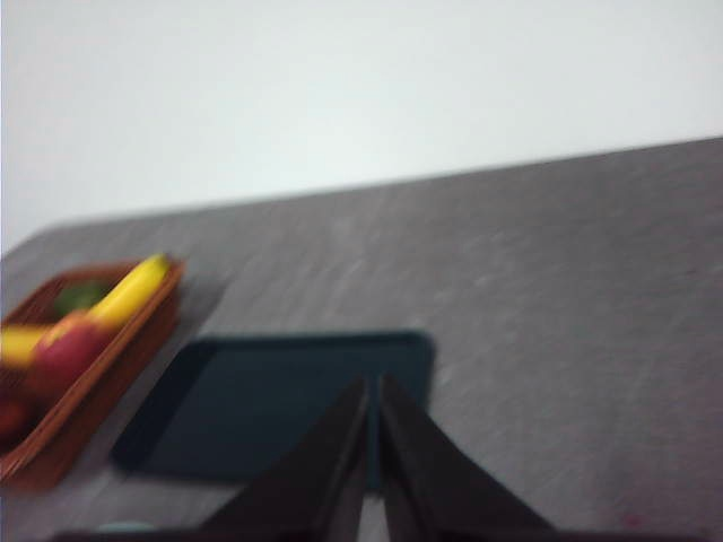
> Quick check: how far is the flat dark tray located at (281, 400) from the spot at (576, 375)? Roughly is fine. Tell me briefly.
Just about 25 cm.
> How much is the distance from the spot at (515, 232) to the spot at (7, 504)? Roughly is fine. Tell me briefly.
Close to 55 cm.
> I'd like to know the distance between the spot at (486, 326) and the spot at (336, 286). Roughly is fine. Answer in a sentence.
That's roughly 19 cm.
